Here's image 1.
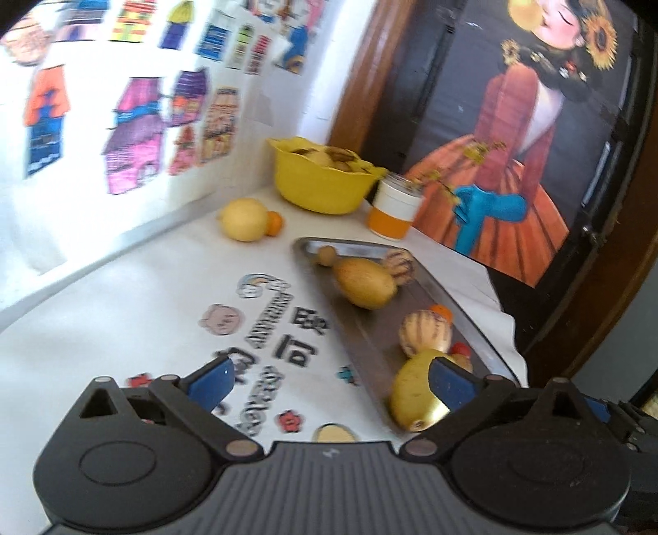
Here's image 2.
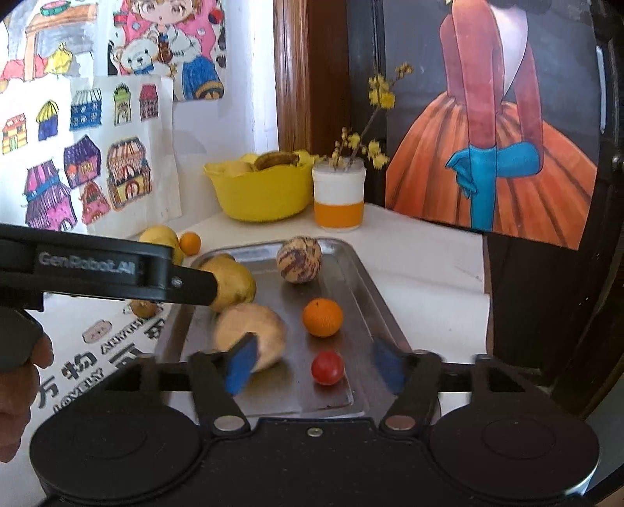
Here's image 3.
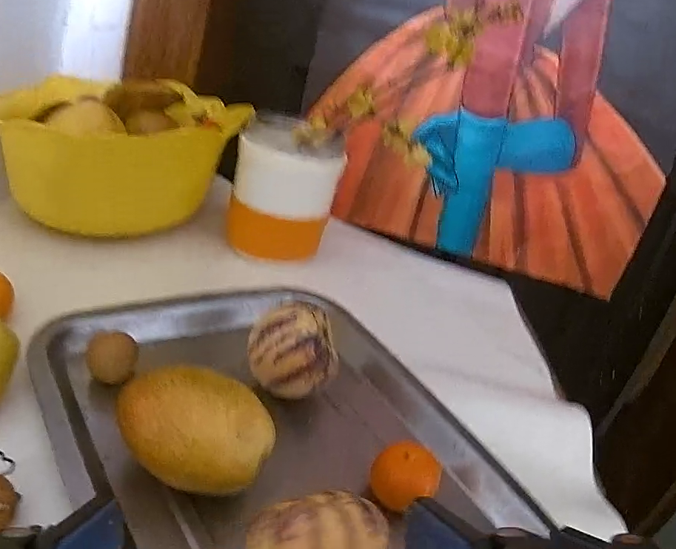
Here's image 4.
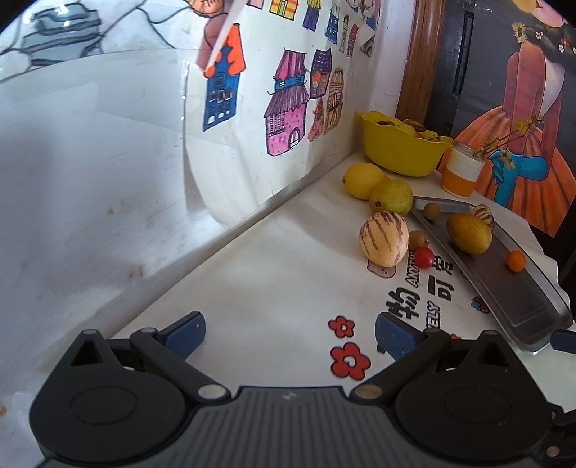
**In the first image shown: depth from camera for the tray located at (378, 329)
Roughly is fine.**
Roughly 320 mm.

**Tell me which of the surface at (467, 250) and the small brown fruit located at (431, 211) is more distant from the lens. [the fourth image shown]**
The small brown fruit located at (431, 211).

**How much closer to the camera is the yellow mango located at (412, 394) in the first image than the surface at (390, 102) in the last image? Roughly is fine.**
358 mm.

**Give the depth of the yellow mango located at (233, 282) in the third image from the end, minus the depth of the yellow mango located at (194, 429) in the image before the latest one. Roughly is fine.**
55 mm.

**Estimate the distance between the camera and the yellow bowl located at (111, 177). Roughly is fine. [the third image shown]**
Roughly 346 mm.

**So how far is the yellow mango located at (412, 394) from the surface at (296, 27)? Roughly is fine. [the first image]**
Roughly 531 mm.

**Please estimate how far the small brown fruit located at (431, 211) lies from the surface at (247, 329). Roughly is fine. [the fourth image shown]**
Roughly 324 mm.

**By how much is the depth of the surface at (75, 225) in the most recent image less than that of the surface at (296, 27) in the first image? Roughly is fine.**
254 mm.

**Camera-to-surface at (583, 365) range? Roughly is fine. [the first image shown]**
Roughly 644 mm.

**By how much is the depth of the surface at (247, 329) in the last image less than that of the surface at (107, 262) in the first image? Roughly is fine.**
68 mm.

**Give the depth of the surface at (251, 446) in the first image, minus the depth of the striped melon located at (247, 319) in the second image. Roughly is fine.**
-126 mm.

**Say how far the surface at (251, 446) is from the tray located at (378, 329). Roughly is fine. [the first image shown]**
Roughly 269 mm.

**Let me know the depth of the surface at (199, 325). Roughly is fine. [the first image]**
Roughly 241 mm.

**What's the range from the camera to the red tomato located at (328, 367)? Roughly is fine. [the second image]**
Roughly 195 mm.

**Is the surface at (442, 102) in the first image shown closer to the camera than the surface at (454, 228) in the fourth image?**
No.

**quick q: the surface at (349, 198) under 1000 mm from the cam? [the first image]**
Yes.

